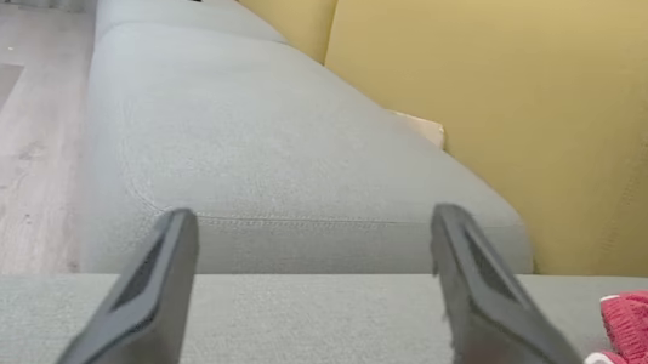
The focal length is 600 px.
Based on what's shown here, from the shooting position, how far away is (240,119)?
2.760 ft

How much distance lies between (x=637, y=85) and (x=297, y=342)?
0.591 metres

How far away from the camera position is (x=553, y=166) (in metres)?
0.852

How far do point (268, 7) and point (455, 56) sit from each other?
1303 mm

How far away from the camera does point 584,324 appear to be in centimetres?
48.4

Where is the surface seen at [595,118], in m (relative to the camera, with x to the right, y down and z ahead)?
(0.360, -0.085, 0.792)

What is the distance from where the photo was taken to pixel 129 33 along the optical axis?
1381mm

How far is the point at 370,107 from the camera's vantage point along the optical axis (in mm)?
1147

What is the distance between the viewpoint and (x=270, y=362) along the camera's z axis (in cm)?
35.6

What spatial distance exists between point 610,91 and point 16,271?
969 mm

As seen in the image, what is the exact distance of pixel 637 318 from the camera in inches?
14.76

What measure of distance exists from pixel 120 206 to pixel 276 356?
1.174 feet

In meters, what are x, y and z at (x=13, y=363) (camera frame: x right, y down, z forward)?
(-0.167, 0.098, 0.313)

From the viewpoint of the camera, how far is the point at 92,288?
0.413 metres

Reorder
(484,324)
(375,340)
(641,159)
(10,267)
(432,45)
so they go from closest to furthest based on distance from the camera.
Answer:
(484,324)
(375,340)
(641,159)
(10,267)
(432,45)

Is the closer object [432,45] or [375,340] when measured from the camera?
[375,340]

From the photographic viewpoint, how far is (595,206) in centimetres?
79.1

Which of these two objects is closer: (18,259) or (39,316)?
(39,316)

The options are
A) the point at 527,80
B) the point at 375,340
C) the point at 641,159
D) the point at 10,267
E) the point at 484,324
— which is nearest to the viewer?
the point at 484,324

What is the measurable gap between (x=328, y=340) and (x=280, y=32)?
1789 mm

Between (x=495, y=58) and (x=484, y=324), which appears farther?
(x=495, y=58)

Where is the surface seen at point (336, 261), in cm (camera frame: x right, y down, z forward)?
(1.4, 9.1, 68.0)

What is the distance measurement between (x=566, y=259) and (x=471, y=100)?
33.8cm
